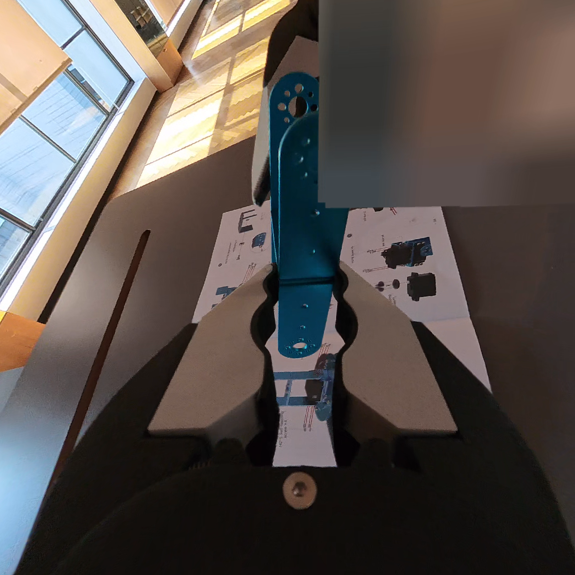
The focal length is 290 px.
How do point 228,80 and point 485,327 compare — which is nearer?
point 485,327

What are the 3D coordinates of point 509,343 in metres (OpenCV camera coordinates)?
(0.163, 0.041, 0.195)

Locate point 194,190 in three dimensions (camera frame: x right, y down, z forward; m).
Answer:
(-0.158, -0.169, 0.517)

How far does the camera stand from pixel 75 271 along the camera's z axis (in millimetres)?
561

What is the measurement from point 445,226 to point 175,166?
388.1cm

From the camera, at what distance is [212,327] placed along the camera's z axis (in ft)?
0.312

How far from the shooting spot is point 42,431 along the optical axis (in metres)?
0.371

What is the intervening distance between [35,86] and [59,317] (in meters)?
4.535

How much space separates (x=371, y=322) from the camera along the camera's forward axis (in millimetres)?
92

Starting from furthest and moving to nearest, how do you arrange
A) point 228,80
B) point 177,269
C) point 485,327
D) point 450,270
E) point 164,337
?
point 228,80
point 177,269
point 164,337
point 450,270
point 485,327

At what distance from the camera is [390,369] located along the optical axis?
75mm

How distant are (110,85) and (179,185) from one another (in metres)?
5.966

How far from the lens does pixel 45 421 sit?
37.7 centimetres

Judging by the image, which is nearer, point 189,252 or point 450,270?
point 450,270

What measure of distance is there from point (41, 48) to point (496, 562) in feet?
18.003

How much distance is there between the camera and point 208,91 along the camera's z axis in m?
4.472

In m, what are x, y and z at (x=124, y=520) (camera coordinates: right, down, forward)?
(-0.026, 0.038, 0.049)

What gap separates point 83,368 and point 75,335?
0.244ft

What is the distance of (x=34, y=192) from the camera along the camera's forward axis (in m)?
3.484

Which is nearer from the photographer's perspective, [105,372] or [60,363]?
[105,372]

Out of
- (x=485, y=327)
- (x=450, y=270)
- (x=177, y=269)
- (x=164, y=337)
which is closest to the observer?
(x=485, y=327)

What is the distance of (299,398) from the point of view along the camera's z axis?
236 millimetres

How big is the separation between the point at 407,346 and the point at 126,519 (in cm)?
7.3
